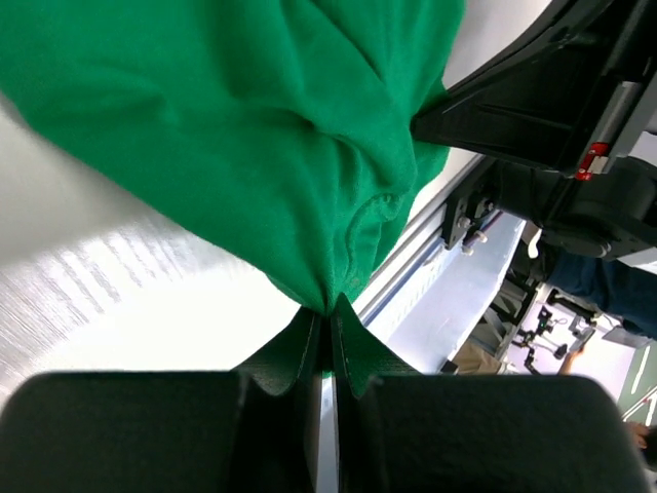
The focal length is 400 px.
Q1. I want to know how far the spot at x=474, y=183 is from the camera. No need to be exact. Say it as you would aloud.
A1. Thirty-seven centimetres

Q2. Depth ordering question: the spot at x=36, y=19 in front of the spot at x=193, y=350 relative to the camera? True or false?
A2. True

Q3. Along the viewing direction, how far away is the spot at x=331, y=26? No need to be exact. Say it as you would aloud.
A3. Thirteen centimetres

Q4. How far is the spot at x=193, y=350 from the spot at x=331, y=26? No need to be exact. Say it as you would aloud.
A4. Thirteen centimetres

